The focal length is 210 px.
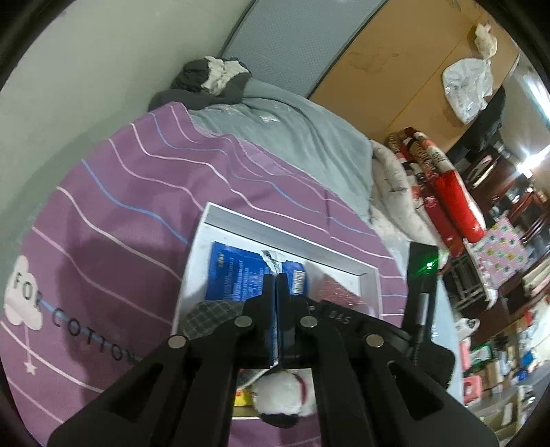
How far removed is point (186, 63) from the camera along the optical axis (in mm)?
476

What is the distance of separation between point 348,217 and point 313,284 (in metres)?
0.184

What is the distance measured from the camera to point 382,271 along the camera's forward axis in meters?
0.359

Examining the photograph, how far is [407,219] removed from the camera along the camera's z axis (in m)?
0.618

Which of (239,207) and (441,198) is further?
(441,198)

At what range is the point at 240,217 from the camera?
21.4cm

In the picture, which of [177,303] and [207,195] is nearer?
[177,303]

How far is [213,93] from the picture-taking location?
0.512 m

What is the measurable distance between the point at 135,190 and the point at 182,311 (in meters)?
0.128

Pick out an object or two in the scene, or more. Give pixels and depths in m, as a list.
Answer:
- grey blanket [292, 131]: 0.514 m
- checked cloth [205, 316]: 0.140 m
- white plush toy [285, 392]: 0.133 m
- purple cover [112, 213]: 0.153 m

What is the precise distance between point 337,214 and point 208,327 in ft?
1.003

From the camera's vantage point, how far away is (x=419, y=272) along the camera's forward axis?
12.8 cm

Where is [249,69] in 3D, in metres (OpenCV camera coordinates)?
(-0.097, -0.669, 0.717)

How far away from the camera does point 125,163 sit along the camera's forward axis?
0.185 m

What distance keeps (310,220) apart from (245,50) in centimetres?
81.7

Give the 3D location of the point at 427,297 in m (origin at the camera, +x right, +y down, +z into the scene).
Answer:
(0.108, 0.049, 0.112)

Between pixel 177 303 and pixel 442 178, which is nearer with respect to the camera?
pixel 177 303

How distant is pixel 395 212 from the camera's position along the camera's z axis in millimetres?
636
